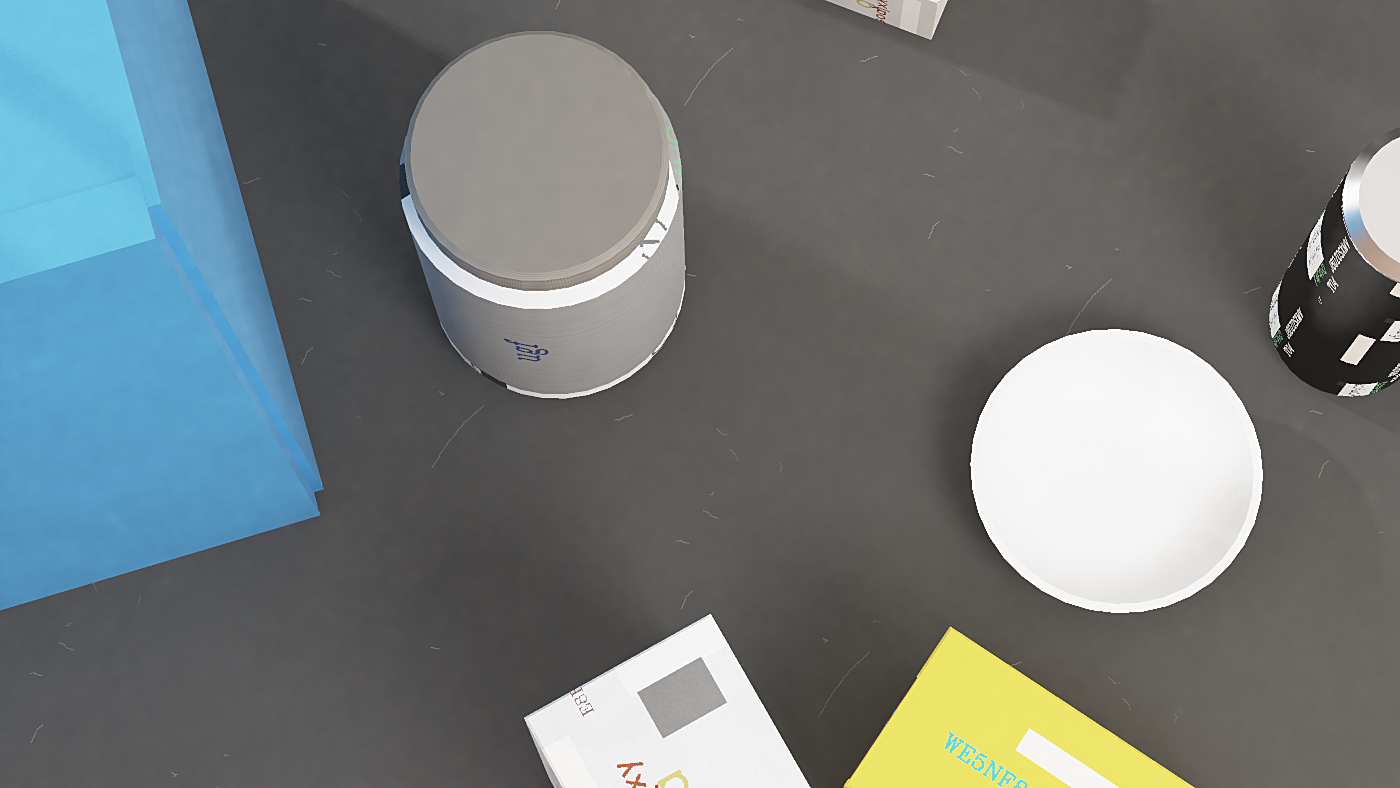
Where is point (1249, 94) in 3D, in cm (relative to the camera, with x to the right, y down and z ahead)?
(19.4, -10.6, 105.3)

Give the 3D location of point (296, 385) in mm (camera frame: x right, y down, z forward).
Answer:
(-139, -3, 1028)

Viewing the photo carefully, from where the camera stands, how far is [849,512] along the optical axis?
3.329ft

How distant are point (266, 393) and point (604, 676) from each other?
135 millimetres

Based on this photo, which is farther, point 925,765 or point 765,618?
point 765,618

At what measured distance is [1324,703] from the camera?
997 mm

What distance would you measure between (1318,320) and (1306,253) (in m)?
0.023

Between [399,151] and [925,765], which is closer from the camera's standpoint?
[925,765]

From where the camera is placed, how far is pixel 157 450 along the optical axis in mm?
887

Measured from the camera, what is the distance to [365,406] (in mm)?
1026

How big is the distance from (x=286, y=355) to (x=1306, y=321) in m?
0.346

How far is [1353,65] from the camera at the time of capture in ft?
3.462

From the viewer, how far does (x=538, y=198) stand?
35.60 inches

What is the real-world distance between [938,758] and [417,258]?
0.266 meters

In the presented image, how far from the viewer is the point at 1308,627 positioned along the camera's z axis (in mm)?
1003

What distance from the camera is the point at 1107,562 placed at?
1.005 meters

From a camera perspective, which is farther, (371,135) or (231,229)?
(371,135)
